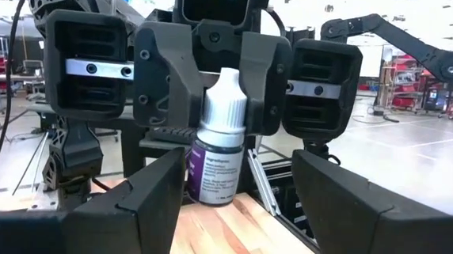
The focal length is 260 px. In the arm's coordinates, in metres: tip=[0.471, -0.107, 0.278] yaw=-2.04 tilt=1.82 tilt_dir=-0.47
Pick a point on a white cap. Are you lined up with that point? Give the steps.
White cap: at (225, 96)
Where the gripper would land, going straight down: (239, 158)
Error right in the image: about -0.007 m
Error up in the image: about -0.024 m (measured parallel to the ground, though from here the point appears above the landing spot)
Image right, in the arm's axes = (cos(yaw), sin(yaw)) = (cos(-2.04), sin(-2.04)) = (-0.452, -0.892)
Image up, in the arm's axes = (-sin(yaw), cos(yaw)) = (0.892, -0.452)
Move = error right * image right + error up * image up = -0.007 * (-0.452, -0.892) + (-0.024) * (0.892, -0.452) = (-0.018, 0.017) m
New position = tip + move = (0.471, -0.107) + (-0.018, 0.017) = (0.453, -0.090) m
Distance to move = sqrt((-0.018)^2 + 0.017^2) = 0.025 m
Lined up (within 0.02 m)? 0.025 >= 0.02, so no
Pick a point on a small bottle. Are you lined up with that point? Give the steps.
Small bottle: at (216, 156)
Where the gripper would land, going straight down: (239, 158)
Error right in the image: about -0.010 m
Error up in the image: about -0.025 m
Image right, in the arm's axes = (cos(yaw), sin(yaw)) = (cos(-2.04), sin(-2.04)) = (-0.452, -0.892)
Image up, in the arm's axes = (-sin(yaw), cos(yaw)) = (0.892, -0.452)
Move = error right * image right + error up * image up = -0.010 * (-0.452, -0.892) + (-0.025) * (0.892, -0.452) = (-0.018, 0.020) m
New position = tip + move = (0.471, -0.107) + (-0.018, 0.020) = (0.453, -0.087) m
Distance to move = sqrt((-0.018)^2 + 0.020^2) = 0.027 m
Lined up (within 0.02 m)? 0.027 >= 0.02, so no
